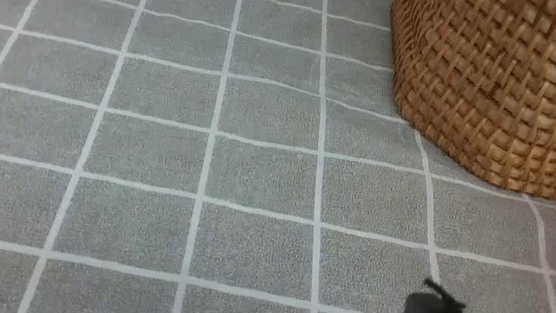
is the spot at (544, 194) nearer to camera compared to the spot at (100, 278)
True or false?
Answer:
false
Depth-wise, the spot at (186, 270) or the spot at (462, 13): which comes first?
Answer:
the spot at (186, 270)
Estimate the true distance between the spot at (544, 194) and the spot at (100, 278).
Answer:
approximately 20.4 cm
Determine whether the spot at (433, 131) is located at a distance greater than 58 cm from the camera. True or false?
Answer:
false
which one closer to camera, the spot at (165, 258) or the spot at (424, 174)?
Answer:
the spot at (165, 258)
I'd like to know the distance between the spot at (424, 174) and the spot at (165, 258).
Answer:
approximately 13.1 cm
